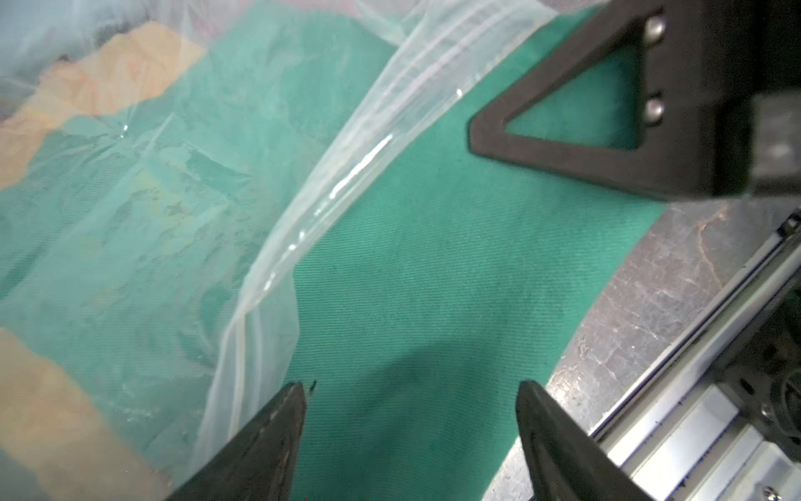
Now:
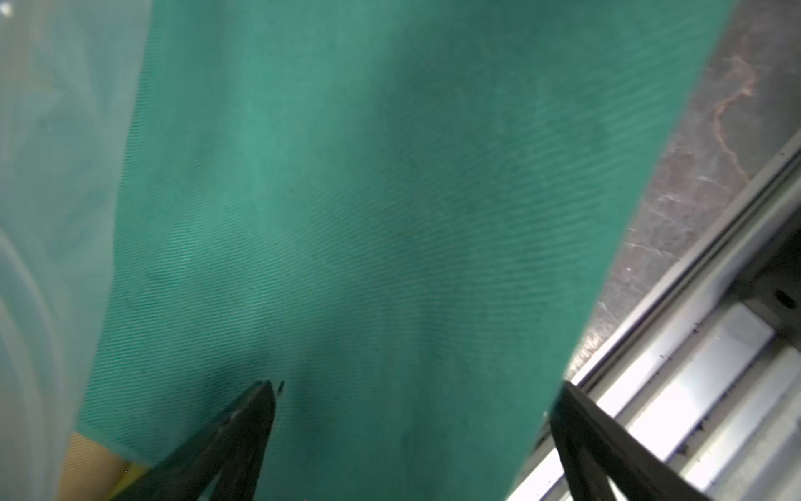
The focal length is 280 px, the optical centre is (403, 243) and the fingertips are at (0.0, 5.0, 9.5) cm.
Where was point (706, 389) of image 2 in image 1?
[688, 453]
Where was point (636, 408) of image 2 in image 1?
[635, 463]
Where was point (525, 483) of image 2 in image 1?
out of view
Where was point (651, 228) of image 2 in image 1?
[651, 315]
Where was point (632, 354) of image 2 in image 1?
[633, 418]
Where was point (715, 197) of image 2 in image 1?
[697, 297]
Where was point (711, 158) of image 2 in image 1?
[695, 265]
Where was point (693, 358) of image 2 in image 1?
[679, 426]
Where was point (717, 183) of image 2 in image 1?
[699, 286]
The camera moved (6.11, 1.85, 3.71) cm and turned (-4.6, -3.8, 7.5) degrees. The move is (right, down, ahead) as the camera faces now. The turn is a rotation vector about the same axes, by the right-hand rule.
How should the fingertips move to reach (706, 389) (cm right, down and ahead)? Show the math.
In image 1: (688, 453)
Lens distortion: small
Corrected for the turn = (688, 453) rotated by (4.6, 3.8, -7.5) degrees = (737, 394)
Parallax in x = 737 - 706 = 31 px
Pixels from centre = 737 - 403 = 334 px
Depth = (focal length × move right - pixels from centre × move ahead) / parallax = (280 × 6.11 - 334 × 3.71) / 31 = (1710.8 - 1239.14) / 31 = 471.66 / 31 = 15.2 cm
Right of the camera ≈ 16.5 cm
Down from the camera ≈ 7.5 cm
Offset = (right, down, depth) - fingertips = (16.5, 7.5, 15.2) - (0.0, 5.0, 9.5) = (16.5, 2.5, 5.7) cm
Between the fingers? no
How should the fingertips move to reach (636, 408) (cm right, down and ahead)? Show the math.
In image 1: (635, 463)
Lens distortion: small
Corrected for the turn = (635, 463) rotated by (4.6, 3.8, -7.5) degrees = (680, 408)
Parallax in x = 680 - 636 = 44 px
Pixels from centre = 680 - 403 = 277 px
Depth = (focal length × move right - pixels from centre × move ahead) / parallax = (280 × 6.11 - 277 × 3.71) / 44 = (1710.8 - 1027.67) / 44 = 683.13 / 44 = 15.5 cm
Right of the camera ≈ 12.9 cm
Down from the camera ≈ 8.5 cm
Offset = (right, down, depth) - fingertips = (12.9, 8.5, 15.5) - (0.0, 5.0, 9.5) = (12.9, 3.5, 6.0) cm
Between the fingers? no
